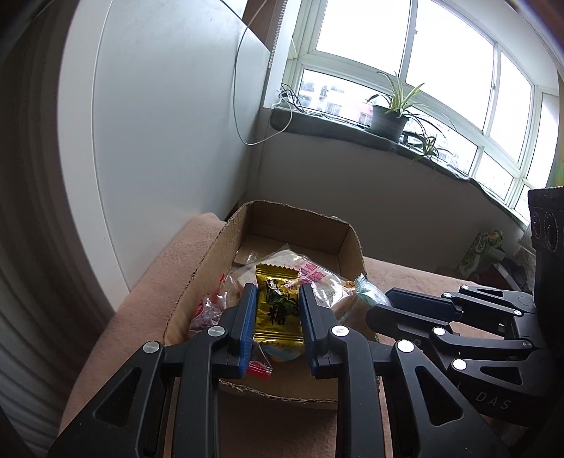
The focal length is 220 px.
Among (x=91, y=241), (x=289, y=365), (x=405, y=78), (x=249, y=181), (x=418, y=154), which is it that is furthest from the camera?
(x=405, y=78)

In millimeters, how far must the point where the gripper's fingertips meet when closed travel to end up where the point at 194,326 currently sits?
85

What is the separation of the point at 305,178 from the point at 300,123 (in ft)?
0.638

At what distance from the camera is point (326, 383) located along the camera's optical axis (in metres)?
0.174

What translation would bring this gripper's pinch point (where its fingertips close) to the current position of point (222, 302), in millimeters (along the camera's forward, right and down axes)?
(55, -50, 27)

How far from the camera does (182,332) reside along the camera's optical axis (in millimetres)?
159

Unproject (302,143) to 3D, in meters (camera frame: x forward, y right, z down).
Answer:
(0.681, 0.082, -0.306)

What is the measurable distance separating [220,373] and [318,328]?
1.68 inches

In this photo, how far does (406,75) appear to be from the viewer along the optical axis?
99.2 centimetres

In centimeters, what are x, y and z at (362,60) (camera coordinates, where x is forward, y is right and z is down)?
(102.0, 56.4, -116.8)

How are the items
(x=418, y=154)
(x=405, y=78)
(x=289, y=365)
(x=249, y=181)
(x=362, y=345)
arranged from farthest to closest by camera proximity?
(x=405, y=78) > (x=249, y=181) > (x=418, y=154) > (x=289, y=365) > (x=362, y=345)

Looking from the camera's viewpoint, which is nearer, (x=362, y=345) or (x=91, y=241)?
(x=362, y=345)

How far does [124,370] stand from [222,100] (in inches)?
17.08

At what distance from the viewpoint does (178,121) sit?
0.245 metres

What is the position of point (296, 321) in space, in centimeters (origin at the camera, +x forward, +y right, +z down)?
(11.3, 1.0, 4.8)

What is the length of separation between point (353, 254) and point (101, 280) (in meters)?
0.310

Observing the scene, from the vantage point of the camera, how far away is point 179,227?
348mm

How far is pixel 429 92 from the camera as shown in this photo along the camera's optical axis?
103.2cm

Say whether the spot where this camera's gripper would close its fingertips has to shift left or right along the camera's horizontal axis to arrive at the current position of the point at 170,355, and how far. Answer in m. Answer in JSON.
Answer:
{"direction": "left", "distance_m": 0.040}

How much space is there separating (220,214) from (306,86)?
46.77 inches

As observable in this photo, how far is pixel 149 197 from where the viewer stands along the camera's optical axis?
9.36 inches

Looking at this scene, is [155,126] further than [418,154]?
No

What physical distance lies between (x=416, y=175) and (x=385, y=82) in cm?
91.8

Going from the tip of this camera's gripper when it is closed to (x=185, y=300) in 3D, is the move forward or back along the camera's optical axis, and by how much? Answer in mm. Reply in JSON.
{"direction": "forward", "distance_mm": 39}

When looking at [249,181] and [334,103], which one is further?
[334,103]

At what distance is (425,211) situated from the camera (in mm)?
727

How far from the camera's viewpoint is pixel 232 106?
0.416 m
